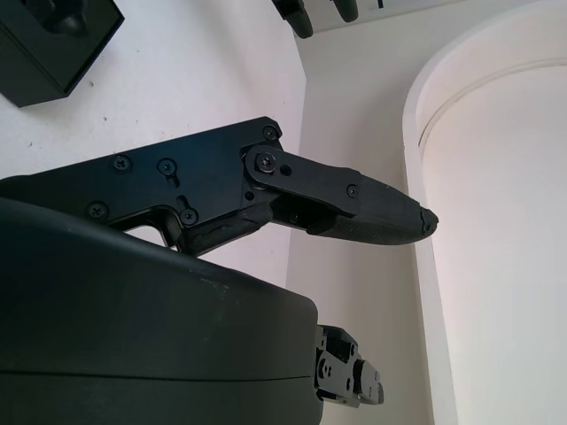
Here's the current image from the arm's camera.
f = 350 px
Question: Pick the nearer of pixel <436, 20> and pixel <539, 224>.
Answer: pixel <539, 224>

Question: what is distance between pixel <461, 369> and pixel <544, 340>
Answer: 6.1 inches

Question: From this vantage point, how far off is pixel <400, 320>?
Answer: 29.6 inches

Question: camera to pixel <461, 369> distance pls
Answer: 26.4 inches

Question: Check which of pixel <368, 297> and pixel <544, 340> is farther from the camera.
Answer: pixel <368, 297>

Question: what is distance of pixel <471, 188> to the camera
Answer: 33.1 inches

